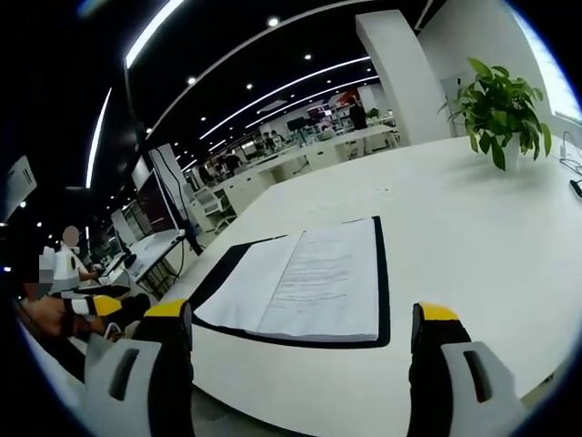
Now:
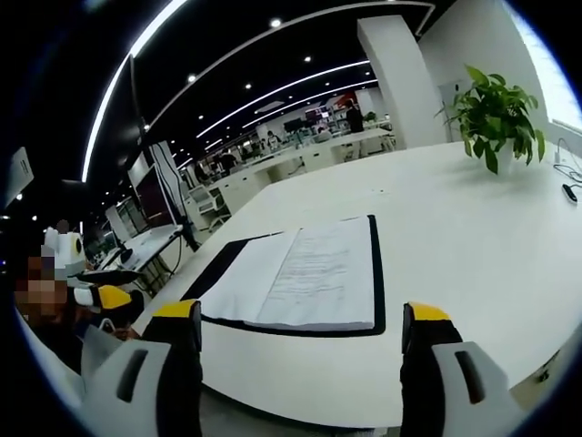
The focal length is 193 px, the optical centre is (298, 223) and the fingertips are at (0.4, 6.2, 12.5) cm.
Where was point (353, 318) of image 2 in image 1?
[356, 329]
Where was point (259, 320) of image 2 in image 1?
[261, 329]
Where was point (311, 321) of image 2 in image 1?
[313, 332]
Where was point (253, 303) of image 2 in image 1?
[254, 311]
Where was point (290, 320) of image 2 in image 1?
[292, 330]
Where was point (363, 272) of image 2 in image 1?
[367, 279]
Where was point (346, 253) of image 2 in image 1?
[350, 258]
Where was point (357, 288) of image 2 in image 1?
[361, 296]
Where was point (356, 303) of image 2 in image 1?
[360, 313]
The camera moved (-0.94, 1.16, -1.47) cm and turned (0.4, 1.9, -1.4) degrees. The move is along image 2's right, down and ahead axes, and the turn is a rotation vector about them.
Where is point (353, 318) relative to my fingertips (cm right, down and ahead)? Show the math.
Match in image 1: (356, 329)
Lens distortion: too large to triangulate
Depth by eye ~ 22.5 cm
Right of the camera ~ 7.3 cm
Down from the camera ~ 12.5 cm
From the fingertips = (right, down, depth) - fingertips = (7.3, 12.5, 22.5) - (0.4, 6.2, 12.5) = (6.9, 6.3, 10.0) cm
Would the fingertips close on that exact spot? no
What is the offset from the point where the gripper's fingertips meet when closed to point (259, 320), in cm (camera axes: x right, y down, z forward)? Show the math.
Match in image 1: (261, 329)
Lens distortion: too large to triangulate
Depth by eye ~ 28.0 cm
Right of the camera ~ -6.3 cm
Down from the camera ~ 15.6 cm
From the fingertips = (right, down, depth) - fingertips = (-6.3, 15.6, 28.0) - (0.4, 6.2, 12.5) = (-6.7, 9.4, 15.5) cm
Would the fingertips close on that exact spot? no
